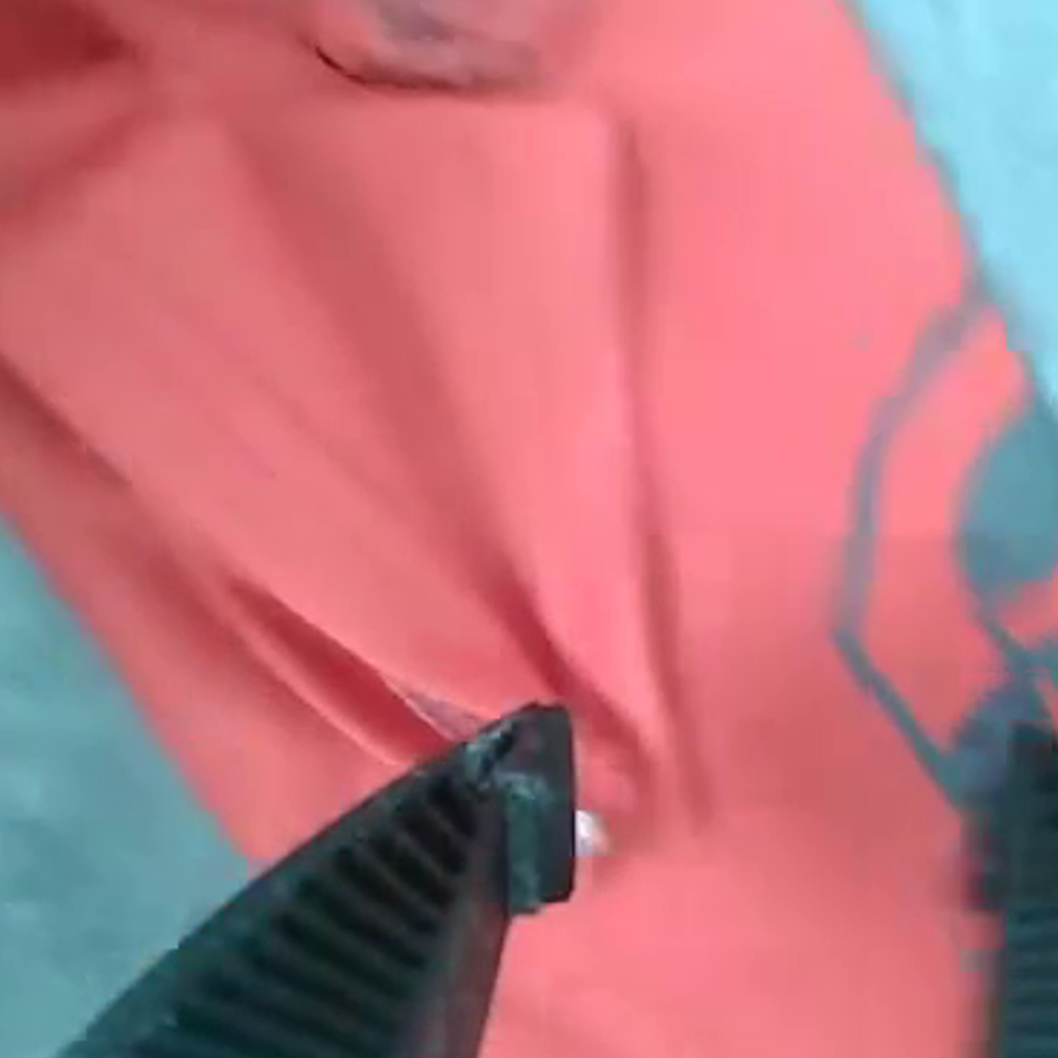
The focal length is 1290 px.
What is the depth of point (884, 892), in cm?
20.2
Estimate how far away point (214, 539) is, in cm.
17.7
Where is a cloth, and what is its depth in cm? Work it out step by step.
Position in the image: (418, 268)
Edge pixels: (227, 827), (978, 290)
Size in the image = sqrt((978 - 227)^2 + (827 - 290)^2) = 923 px
Physical size ≈ 13.1 cm
Depth = focal length * physical size / size in the image = 1290 * 13.1 / 923 = 18.3 cm
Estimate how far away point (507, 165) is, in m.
0.166
